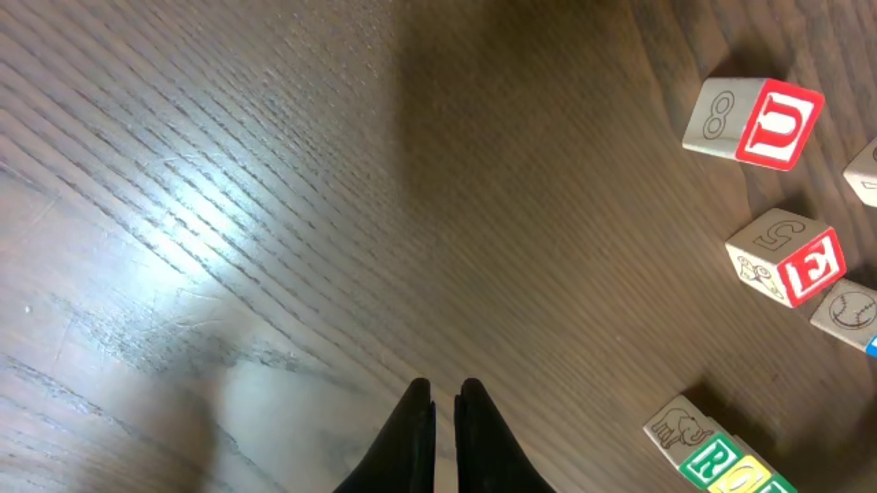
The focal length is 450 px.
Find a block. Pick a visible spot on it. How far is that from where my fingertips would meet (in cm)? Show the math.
Where the fingertips would meet: pixel (437, 405), depth: about 9.5 cm
Block: pixel (757, 114), depth: about 16.6 cm
Ahead = object depth - fingertip depth = 16.6 - 9.5 = 7.1 cm
Right of the fingertips: about 12.0 cm
Down from the fingertips: about -8.4 cm
Distance = sqrt(ahead^2 + right^2 + down^2) = sqrt(7.1^2 + 12.0^2 + (-8.4)^2) = 16.3 cm
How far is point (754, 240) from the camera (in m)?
0.211
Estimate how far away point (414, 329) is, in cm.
20.5
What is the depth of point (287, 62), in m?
0.156
